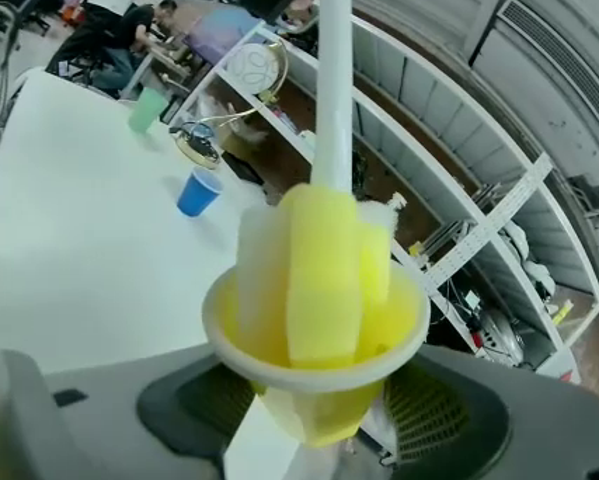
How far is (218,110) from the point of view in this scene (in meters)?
1.507

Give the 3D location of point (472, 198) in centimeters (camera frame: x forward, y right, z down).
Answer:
(127.4, 128.6, -31.5)

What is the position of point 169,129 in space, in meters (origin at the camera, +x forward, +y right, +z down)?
(0.547, -0.394, -0.323)

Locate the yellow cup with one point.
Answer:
[246, 340]

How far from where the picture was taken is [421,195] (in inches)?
55.31

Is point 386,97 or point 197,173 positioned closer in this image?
point 197,173

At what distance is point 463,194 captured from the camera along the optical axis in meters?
0.829

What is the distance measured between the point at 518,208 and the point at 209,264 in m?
1.312

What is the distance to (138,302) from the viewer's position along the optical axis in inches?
7.76

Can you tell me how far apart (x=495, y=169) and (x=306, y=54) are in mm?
1397

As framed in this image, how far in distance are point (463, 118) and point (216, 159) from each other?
1.336 metres

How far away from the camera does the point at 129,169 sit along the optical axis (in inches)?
12.77

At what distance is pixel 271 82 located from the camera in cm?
49.0

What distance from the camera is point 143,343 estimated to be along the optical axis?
0.171 m

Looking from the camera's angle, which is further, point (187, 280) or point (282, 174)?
point (282, 174)

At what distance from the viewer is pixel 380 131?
115.9cm

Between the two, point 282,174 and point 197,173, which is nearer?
point 197,173

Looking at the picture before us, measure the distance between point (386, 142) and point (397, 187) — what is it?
0.419 metres
